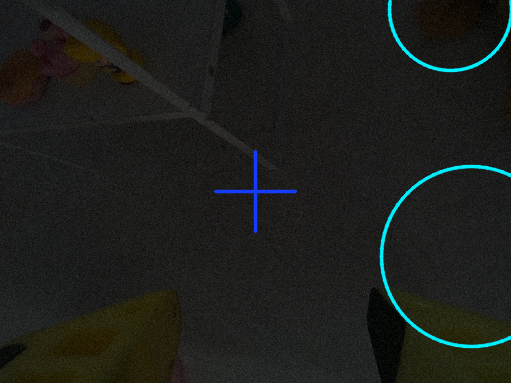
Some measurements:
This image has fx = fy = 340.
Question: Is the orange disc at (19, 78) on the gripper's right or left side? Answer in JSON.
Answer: {"estimate": "left"}

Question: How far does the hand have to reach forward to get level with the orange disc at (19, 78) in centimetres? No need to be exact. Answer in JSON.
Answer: {"estimate_cm": 25}

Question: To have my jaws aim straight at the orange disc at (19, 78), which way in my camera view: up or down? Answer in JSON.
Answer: {"estimate": "up"}

